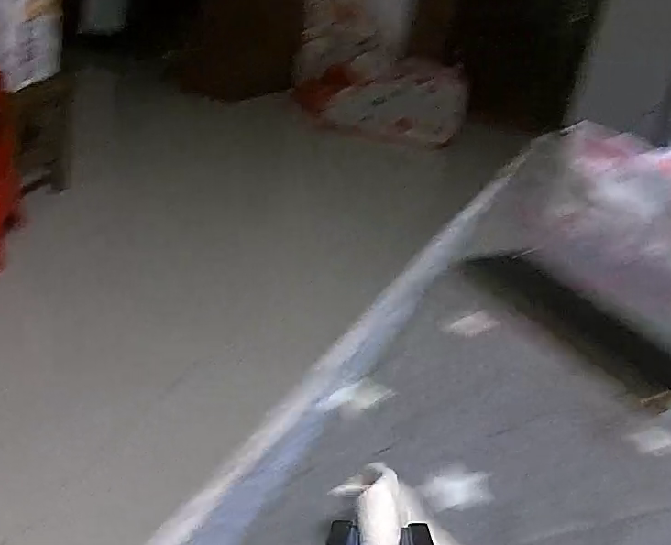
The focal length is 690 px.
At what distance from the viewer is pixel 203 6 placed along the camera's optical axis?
360.1cm

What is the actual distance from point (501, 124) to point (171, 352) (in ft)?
11.613

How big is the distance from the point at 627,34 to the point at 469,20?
111.1cm

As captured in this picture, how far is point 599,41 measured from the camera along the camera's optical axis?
434.6cm

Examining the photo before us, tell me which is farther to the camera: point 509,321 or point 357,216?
point 357,216

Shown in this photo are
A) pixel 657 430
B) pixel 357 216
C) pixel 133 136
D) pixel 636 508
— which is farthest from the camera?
pixel 133 136

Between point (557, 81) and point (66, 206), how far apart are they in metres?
3.632

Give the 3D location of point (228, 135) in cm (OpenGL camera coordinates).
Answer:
(-49.3, 64.1, -309.1)

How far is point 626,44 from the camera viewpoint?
4.284m

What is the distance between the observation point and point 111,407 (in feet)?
4.149

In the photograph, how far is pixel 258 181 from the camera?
2.563 meters

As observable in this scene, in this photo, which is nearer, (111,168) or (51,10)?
(51,10)

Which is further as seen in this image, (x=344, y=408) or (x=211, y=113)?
(x=211, y=113)

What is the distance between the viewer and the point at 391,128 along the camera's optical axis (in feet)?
11.181

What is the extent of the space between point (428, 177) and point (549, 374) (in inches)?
108.40

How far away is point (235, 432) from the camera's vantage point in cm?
127.3

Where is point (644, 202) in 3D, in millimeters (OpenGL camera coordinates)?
(341, 86, -704)

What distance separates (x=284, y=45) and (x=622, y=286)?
3743 millimetres

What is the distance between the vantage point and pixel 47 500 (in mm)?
1016

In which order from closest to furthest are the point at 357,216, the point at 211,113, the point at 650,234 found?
1. the point at 650,234
2. the point at 357,216
3. the point at 211,113

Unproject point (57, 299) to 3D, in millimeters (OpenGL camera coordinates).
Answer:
(-684, -51, -1581)

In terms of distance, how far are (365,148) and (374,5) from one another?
1.292 meters

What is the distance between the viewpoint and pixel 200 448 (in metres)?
1.211
